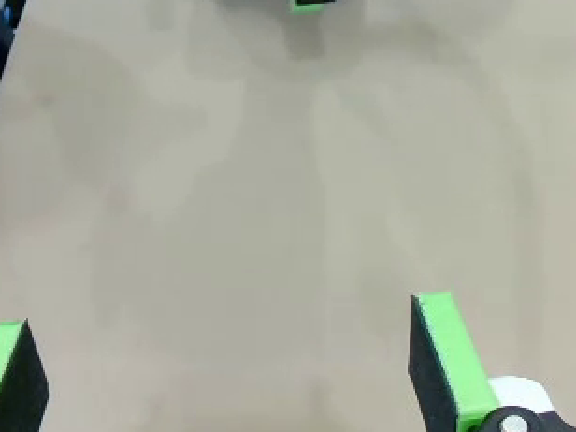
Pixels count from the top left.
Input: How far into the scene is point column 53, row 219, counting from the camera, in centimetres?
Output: 48.6
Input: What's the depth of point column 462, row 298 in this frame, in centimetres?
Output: 45.2
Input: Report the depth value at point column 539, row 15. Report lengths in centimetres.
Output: 51.8
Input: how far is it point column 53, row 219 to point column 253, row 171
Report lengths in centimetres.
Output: 15.4
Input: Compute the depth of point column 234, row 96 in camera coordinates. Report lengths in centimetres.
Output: 51.1
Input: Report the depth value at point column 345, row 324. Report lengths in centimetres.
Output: 45.1
